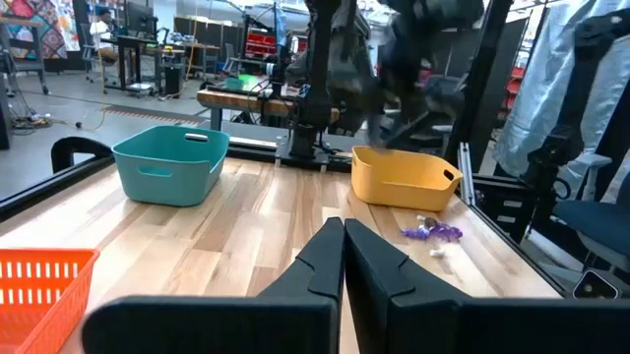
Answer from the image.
- Given point (206, 258) and point (573, 191), return the one closer to the camera.
- point (206, 258)
- Say how far point (573, 191) is from point (187, 86).
- around 5.77 metres
- Straight-line distance, point (45, 63) to point (122, 37)?
- around 1.50 metres
- Find the distance between point (187, 86) and the camera.
- around 5.78 metres
- how far apart point (28, 20) and point (206, 258)
- around 6.31 metres
